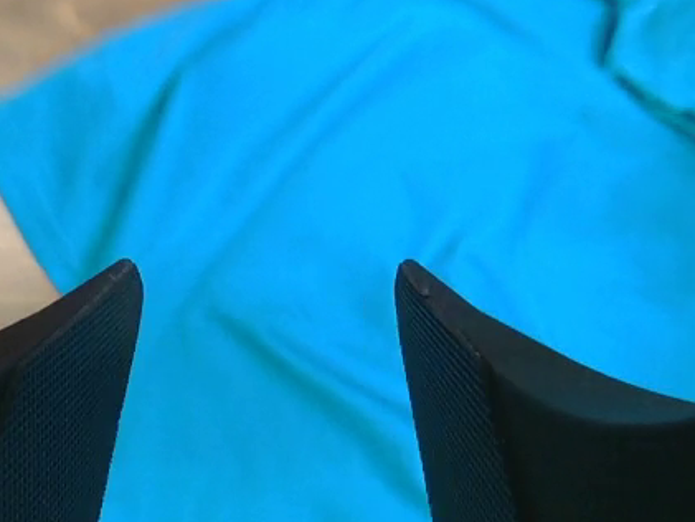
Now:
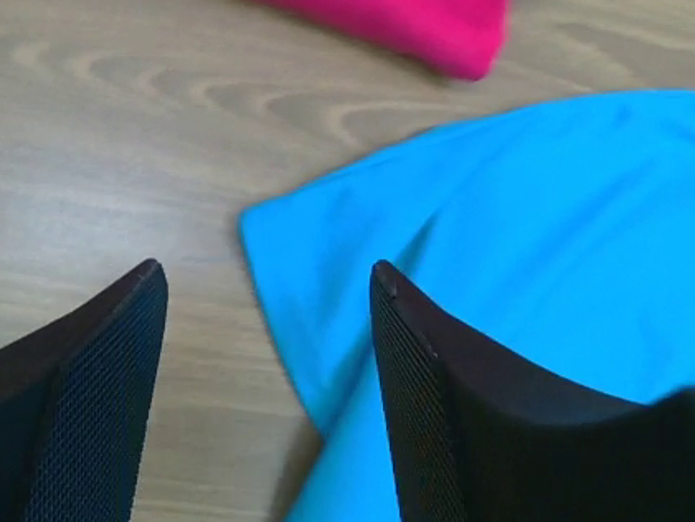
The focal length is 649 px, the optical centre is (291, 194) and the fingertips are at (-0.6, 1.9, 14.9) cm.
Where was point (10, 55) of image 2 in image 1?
out of view
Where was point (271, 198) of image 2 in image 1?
out of view
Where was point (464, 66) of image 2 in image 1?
out of view
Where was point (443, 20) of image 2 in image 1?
out of view
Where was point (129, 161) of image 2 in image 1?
out of view
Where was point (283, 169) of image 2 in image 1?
[6, 61]
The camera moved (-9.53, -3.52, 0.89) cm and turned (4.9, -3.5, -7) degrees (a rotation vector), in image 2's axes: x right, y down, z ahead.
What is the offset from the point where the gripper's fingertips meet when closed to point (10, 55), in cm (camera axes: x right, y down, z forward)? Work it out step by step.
Same point in image 1: out of view, so can't triangulate
Estimated depth ≈ 26.4 cm
Right of the camera = (x − centre x) × depth / focal length = (10 − 291) × 26.4 / 649 = -11.4 cm
Down from the camera = (y − centre y) × depth / focal length = (55 − 194) × 26.4 / 649 = -5.7 cm
From the fingertips = (right, down, depth) − fingertips = (-11.4, -5.7, 26.4) − (-0.6, 1.9, 14.9) = (-10.8, -7.6, 11.5) cm
Would closing now pinch that exact spot? no
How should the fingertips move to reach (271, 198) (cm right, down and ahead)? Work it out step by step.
Same point in image 1: out of view, so can't triangulate
Estimated depth ≈ 27.9 cm
Right of the camera = (x − centre x) × depth / focal length = (271 − 291) × 27.9 / 649 = -0.9 cm
Down from the camera = (y − centre y) × depth / focal length = (198 − 194) × 27.9 / 649 = 0.2 cm
From the fingertips = (right, down, depth) − fingertips = (-0.9, 0.2, 27.9) − (-0.6, 1.9, 14.9) = (-0.3, -1.7, 13.0) cm
Would closing now pinch that exact spot? no
